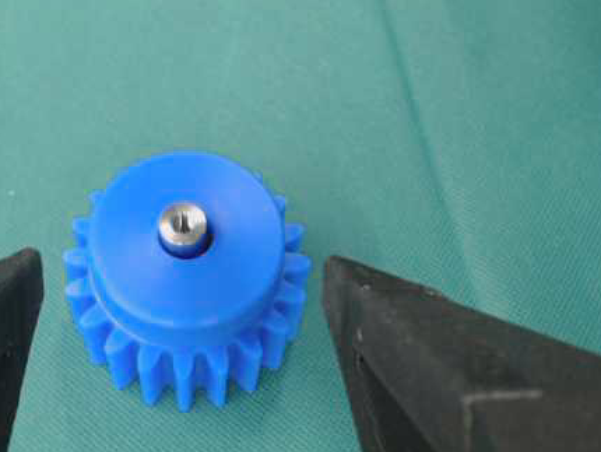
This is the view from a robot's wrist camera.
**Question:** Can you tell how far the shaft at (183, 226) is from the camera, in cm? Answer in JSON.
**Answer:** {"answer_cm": 22.2}

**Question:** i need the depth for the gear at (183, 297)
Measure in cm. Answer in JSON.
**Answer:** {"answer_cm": 21.7}

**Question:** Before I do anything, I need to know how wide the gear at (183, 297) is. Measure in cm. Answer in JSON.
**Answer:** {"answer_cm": 6.3}

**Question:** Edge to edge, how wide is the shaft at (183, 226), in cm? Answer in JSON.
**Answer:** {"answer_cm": 1.3}

